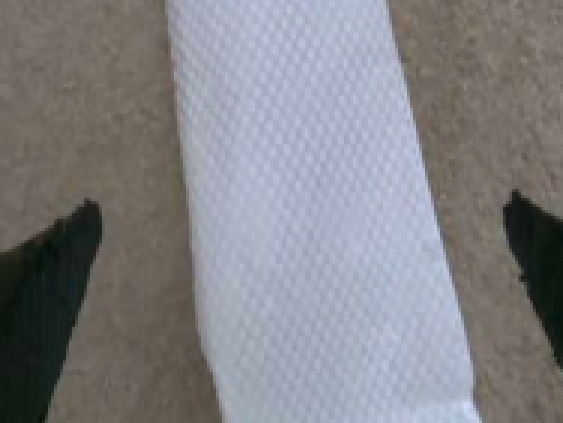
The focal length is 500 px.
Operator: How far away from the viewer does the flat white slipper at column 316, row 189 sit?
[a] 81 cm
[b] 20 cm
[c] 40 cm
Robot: b
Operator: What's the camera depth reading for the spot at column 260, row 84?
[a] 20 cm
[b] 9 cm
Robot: a
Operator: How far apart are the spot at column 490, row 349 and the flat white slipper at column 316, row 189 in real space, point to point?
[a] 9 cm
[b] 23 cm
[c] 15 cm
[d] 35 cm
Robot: a
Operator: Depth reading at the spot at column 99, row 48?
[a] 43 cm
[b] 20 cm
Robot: b
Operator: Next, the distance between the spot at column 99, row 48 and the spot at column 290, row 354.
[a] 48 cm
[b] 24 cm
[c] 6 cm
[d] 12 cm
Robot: d
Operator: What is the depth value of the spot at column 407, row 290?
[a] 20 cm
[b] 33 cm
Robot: a
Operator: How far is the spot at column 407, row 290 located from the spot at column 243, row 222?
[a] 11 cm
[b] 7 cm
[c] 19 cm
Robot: b
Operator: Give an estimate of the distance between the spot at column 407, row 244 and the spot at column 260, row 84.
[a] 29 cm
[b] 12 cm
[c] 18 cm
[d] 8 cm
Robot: d
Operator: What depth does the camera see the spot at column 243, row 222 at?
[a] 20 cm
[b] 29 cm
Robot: a
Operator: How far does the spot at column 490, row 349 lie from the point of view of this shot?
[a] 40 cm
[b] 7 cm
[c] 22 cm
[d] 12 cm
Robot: c
